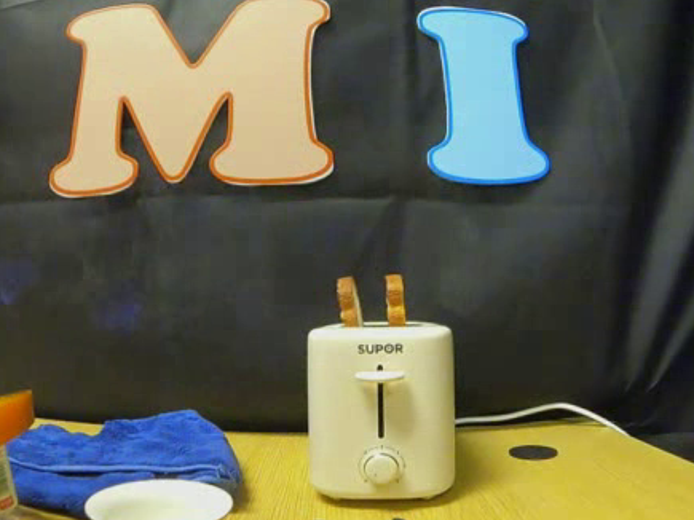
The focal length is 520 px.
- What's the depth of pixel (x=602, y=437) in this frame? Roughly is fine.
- 531 mm.
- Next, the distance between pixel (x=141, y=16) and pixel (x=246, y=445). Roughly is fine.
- 688 mm.
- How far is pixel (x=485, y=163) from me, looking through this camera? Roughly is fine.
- 635 mm.
